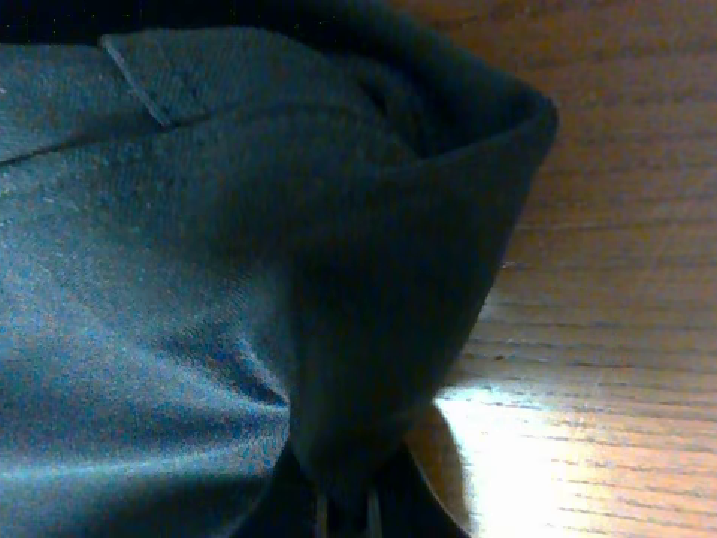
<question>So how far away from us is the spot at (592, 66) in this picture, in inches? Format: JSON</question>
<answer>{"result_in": 2.3}</answer>
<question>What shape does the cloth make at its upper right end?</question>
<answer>It comes to a pointed corner, roughly like a triangle.</answer>
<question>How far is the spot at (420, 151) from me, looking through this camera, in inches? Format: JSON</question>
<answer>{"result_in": 2.6}</answer>
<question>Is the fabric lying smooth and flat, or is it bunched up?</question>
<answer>The fabric is bunched up and creased.</answer>
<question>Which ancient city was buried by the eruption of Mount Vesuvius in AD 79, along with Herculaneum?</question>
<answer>Pompeii was buried by that eruption.</answer>
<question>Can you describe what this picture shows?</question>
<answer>A close-up of a dark piece of cloth with visible seams, gathered near the gripper at the bottom edge, on a brown wood-grain surface.</answer>
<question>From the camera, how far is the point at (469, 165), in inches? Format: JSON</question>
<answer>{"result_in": 2.5}</answer>
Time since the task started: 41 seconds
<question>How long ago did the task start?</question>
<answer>The task started 41 seconds ago.</answer>
